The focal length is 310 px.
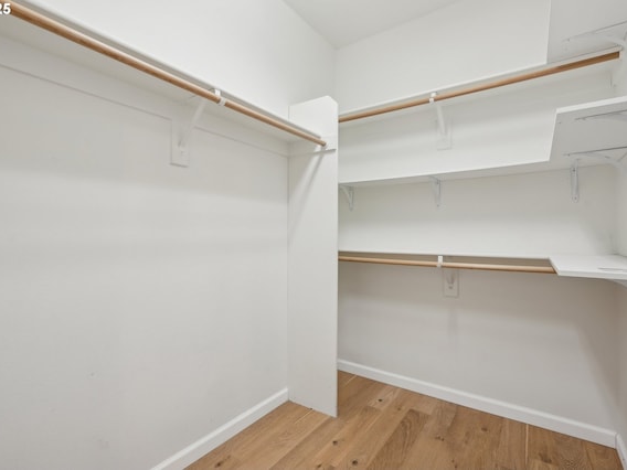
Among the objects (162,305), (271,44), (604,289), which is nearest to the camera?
(162,305)

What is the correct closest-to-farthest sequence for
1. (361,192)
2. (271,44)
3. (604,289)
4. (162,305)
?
1. (162,305)
2. (604,289)
3. (271,44)
4. (361,192)

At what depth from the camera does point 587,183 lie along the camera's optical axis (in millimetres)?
1665

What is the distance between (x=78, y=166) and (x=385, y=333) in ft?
6.87

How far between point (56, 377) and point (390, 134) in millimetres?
2242

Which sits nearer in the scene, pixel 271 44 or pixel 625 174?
pixel 625 174

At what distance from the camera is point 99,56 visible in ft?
3.47

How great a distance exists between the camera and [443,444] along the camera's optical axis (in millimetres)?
1644

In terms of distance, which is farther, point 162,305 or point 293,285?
point 293,285

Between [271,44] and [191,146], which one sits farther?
[271,44]

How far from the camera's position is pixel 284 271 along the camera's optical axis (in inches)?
81.3

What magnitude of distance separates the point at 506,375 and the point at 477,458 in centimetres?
57

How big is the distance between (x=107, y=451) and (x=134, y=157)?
1171 mm

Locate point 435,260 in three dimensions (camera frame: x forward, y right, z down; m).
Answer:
(2.06, 0.81, 0.17)

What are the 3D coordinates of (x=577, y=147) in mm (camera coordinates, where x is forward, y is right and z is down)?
(1309, 1113, -370)

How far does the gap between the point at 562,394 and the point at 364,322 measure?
123 cm

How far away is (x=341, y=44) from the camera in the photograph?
2.51m

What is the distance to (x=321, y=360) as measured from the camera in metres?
1.94

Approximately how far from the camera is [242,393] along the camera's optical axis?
1.76 m

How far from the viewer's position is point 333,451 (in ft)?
5.21

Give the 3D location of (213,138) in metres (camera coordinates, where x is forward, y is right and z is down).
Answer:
(1.61, -0.52, -0.50)

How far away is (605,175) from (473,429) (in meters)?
1.55

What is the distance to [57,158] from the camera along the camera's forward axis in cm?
108
